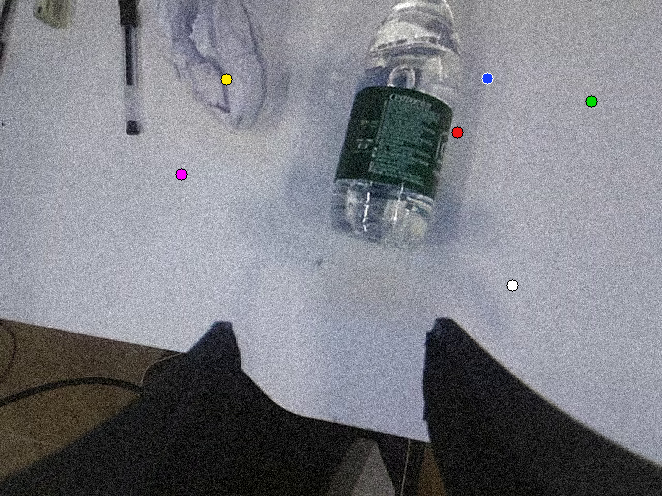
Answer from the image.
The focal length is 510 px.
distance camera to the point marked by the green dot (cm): 31.4
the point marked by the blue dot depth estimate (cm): 32.9
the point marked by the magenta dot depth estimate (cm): 36.5
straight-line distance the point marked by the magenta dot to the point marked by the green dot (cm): 27.4
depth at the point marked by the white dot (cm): 31.1
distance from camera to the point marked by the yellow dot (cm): 32.8
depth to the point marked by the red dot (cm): 32.9
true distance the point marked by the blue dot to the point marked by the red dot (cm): 4.0
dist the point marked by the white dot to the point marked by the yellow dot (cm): 22.2
